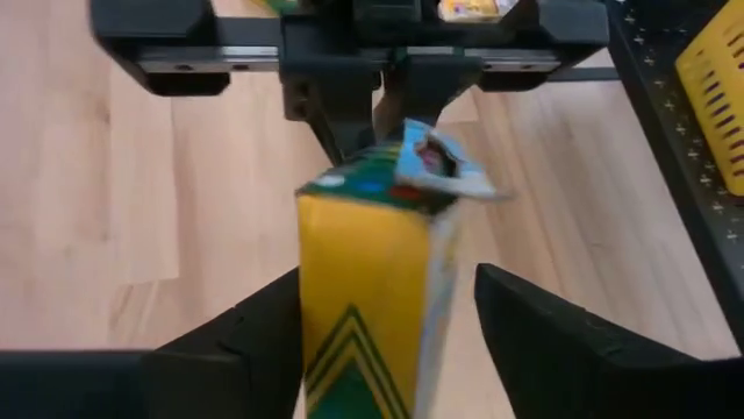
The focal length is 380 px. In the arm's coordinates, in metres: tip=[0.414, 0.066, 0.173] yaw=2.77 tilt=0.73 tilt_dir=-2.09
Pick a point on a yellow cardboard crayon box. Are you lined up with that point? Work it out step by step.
Yellow cardboard crayon box: pixel (376, 207)
Spot straight below the gripper: (348, 322)
Offset right in the image: about -0.014 m (measured parallel to the ground, though from here the point appears right of the landing spot)
Offset up in the image: about 0.004 m
Image right, in the arm's axes = (cos(yaw), sin(yaw)) = (cos(2.77), sin(2.77)) = (-0.932, 0.363)
Image up, in the arm's axes = (-sin(yaw), cos(yaw)) = (-0.363, -0.932)
Move = offset right * image right + offset up * image up = -0.014 * (-0.932, 0.363) + 0.004 * (-0.363, -0.932) = (0.012, -0.009) m
Goal = tip + move = (0.414, 0.066) + (0.012, -0.009) = (0.426, 0.057) m
Distance to move = sqrt(0.012^2 + (-0.009)^2) = 0.015 m
Lined up (within 0.02 m)? 0.015 < 0.02, so yes
